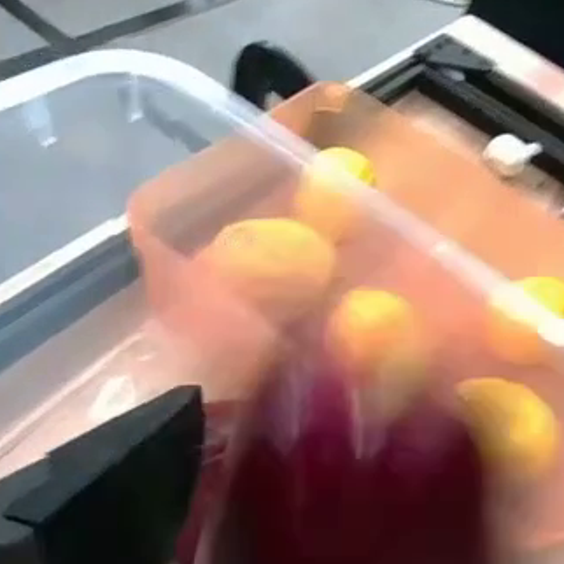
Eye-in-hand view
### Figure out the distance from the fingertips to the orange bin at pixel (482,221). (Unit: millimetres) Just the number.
288

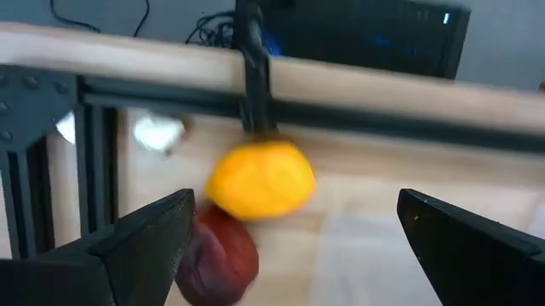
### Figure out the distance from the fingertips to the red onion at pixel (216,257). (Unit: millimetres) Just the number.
106

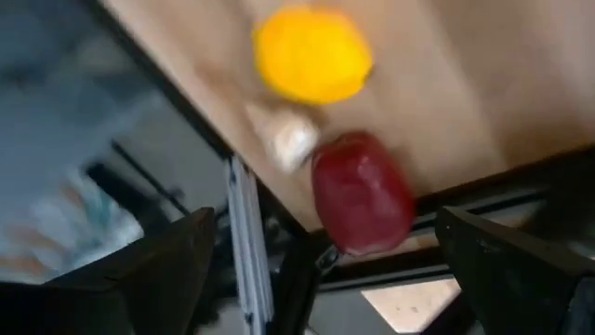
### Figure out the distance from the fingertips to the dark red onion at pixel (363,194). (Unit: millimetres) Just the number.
102

